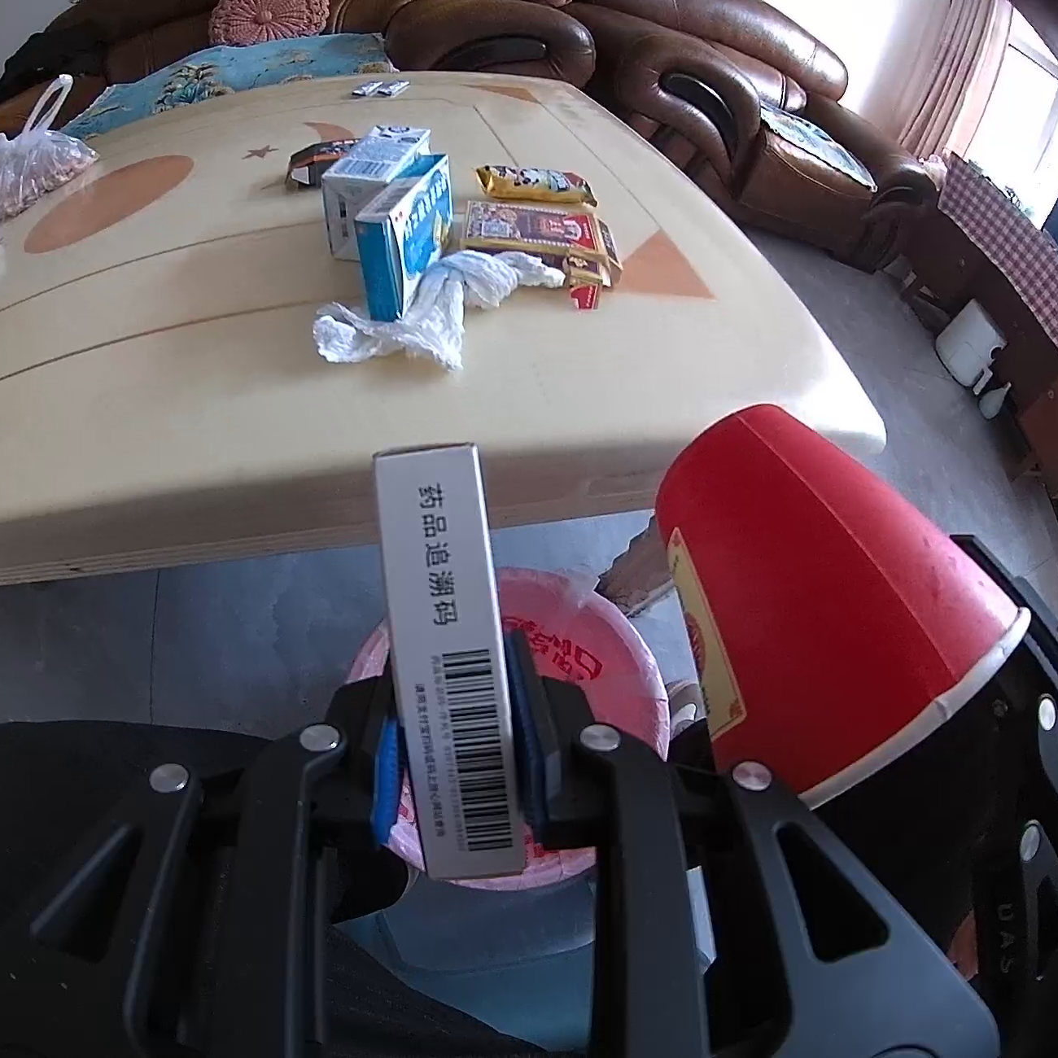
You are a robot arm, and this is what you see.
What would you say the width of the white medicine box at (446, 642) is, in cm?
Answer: 2 centimeters, roughly.
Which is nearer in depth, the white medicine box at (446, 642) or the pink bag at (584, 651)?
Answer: The nearer one is the white medicine box.
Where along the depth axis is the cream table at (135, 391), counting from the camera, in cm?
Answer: It's 22 centimeters away.
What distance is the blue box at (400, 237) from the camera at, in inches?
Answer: About 8 inches from the camera.
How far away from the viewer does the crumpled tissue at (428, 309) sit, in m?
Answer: Somewhere near 0.24 meters.
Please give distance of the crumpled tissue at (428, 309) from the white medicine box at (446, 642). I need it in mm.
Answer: Around 203 millimeters.
